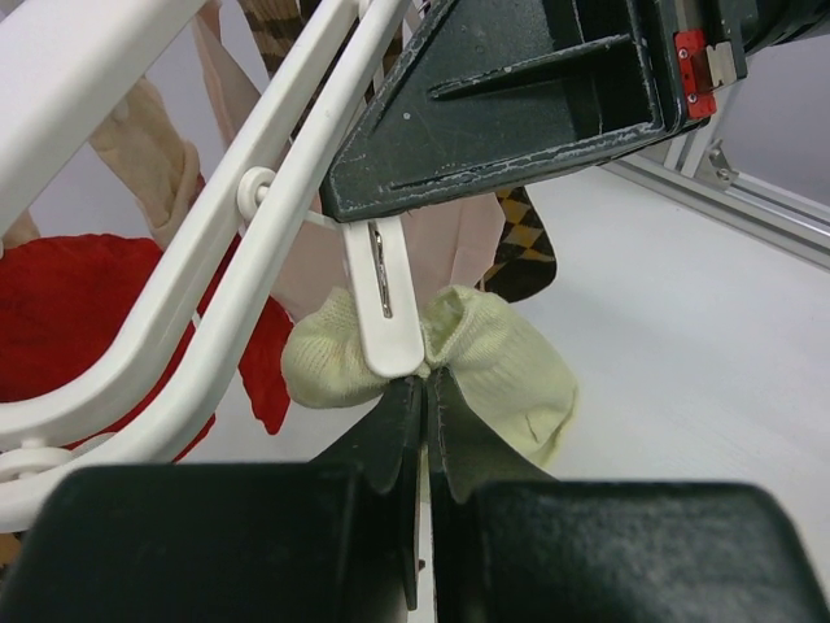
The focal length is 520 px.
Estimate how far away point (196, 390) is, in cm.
9.3
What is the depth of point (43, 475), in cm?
8.9
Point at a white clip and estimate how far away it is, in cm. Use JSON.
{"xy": [376, 243], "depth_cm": 13.4}
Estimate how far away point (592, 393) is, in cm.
48.8
